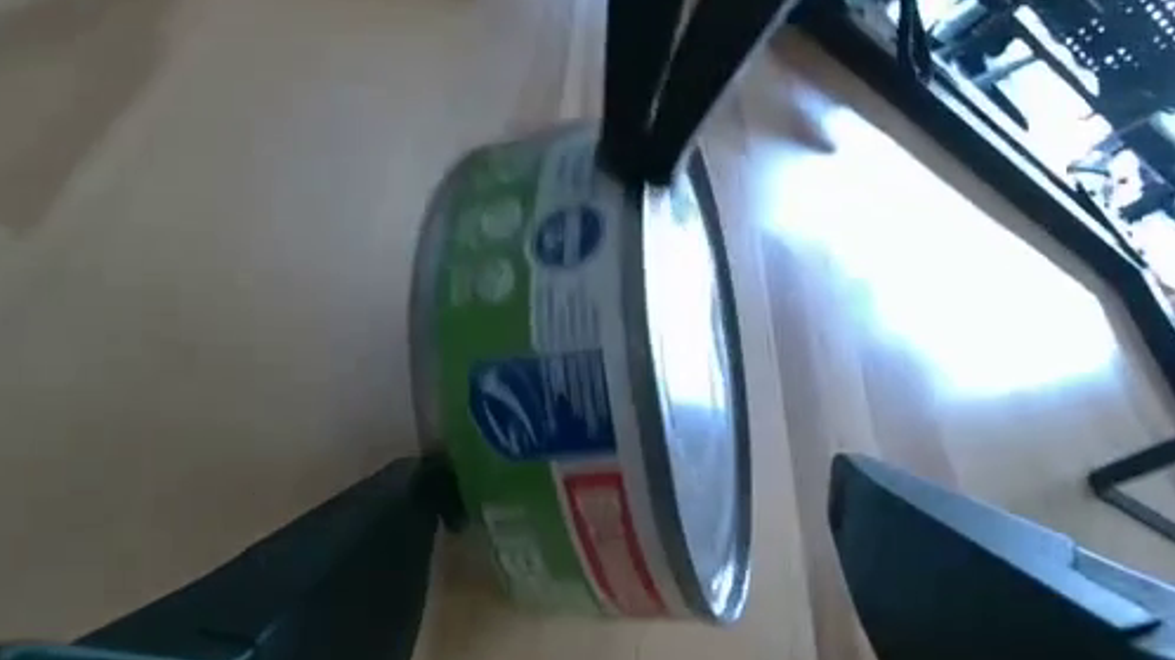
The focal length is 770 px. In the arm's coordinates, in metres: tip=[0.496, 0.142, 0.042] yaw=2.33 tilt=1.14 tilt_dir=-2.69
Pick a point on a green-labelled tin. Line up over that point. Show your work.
Green-labelled tin: pixel (574, 333)
Going straight down, the gripper lands at: (486, 594)
Error right in the picture: about -0.023 m (measured parallel to the ground, though from here the point appears right of the landing spot)
Error up in the picture: about 0.006 m
Picture right, in the arm's axes = (cos(yaw), sin(yaw)) = (cos(2.33), sin(2.33)) = (-0.688, 0.725)
Picture up, in the arm's axes = (-sin(yaw), cos(yaw)) = (-0.725, -0.688)
Move = error right * picture right + error up * picture up = -0.023 * (-0.688, 0.725) + 0.006 * (-0.725, -0.688) = (0.011, -0.021) m
Goal = tip + move = (0.496, 0.142) + (0.011, -0.021) = (0.507, 0.121) m
Distance to move = sqrt(0.011^2 + (-0.021)^2) = 0.024 m
Lined up already (within 0.02 m)? 0.024 >= 0.02, so no
